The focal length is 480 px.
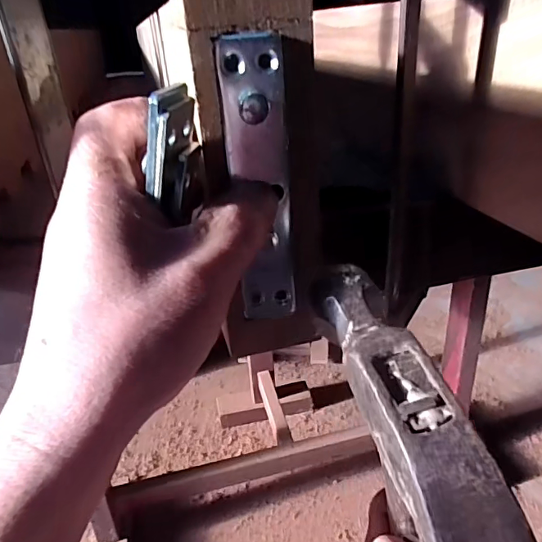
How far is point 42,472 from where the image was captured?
146 mm

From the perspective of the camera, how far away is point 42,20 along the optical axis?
11.52 inches

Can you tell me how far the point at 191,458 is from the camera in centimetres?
115.6

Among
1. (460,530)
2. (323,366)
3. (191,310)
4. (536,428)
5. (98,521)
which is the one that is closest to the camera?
(460,530)

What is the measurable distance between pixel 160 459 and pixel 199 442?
0.10 meters

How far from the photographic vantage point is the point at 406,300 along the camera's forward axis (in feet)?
1.46

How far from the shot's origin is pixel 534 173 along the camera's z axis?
332mm

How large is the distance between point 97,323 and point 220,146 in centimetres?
8.6

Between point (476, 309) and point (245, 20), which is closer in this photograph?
point (245, 20)

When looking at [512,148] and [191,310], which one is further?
[512,148]

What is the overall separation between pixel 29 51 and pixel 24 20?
16 millimetres

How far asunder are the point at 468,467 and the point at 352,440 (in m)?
0.92

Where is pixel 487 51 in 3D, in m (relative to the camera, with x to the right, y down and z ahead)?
(0.161, -0.164, 0.356)

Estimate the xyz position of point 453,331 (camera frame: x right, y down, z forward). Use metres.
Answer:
(0.361, 0.121, 0.946)

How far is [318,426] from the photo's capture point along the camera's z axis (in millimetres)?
1212

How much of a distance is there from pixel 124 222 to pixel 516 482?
116.6cm

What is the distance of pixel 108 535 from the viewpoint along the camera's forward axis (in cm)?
90.7

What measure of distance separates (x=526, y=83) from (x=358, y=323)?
253 mm

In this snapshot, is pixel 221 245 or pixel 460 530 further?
pixel 221 245

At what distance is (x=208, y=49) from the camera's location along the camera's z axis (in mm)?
176

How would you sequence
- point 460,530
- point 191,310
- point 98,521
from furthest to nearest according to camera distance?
point 98,521, point 191,310, point 460,530

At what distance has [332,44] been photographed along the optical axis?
594 millimetres

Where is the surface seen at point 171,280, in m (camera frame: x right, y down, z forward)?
(-0.033, 0.003, 0.160)
